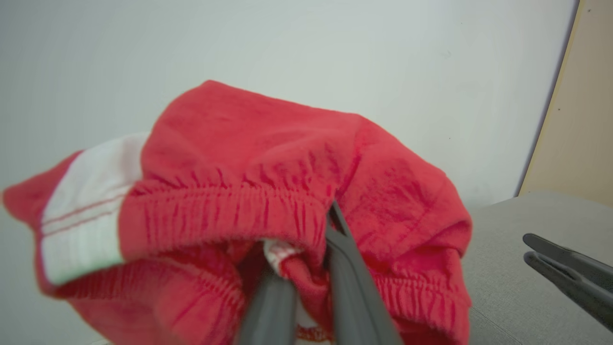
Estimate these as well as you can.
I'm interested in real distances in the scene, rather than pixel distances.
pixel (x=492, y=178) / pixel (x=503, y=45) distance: 644 millimeters
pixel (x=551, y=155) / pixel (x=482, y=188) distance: 390 millimeters
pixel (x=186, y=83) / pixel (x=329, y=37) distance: 366 millimeters
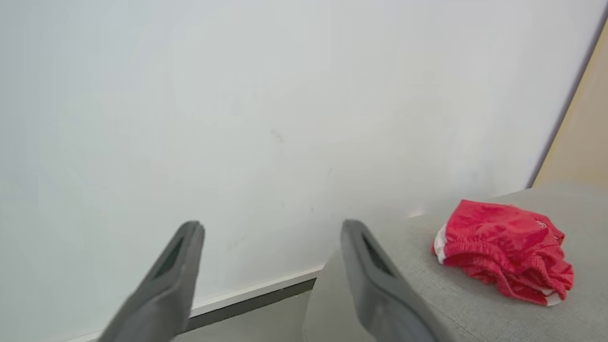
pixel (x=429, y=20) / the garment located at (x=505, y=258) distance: 567 millimeters
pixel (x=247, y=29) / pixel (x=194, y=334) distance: 614 millimeters
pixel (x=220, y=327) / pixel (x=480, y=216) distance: 566 millimeters
